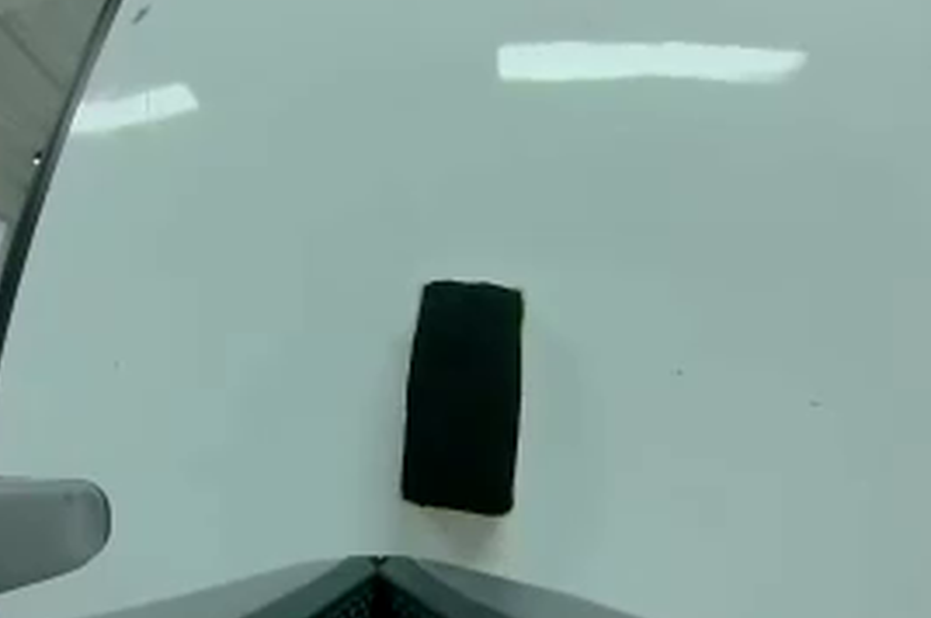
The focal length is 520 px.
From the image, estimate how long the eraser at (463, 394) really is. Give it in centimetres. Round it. A ruler laid along the eraser at (463, 394) would read about 11cm.
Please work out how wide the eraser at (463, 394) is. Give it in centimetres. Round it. The eraser at (463, 394) is approximately 5cm in width.
